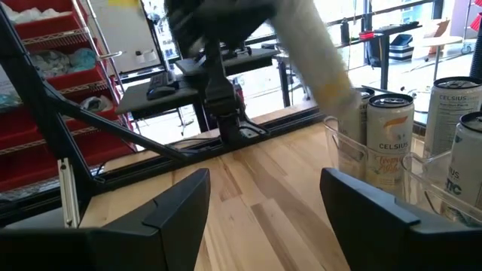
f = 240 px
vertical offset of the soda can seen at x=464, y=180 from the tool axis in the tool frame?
You'd move 7.6 cm down.
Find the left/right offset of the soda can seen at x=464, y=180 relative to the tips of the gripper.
About 21.4 cm to the right, I think.
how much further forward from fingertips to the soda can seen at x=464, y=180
The soda can seen at x=464, y=180 is 12.2 cm ahead.
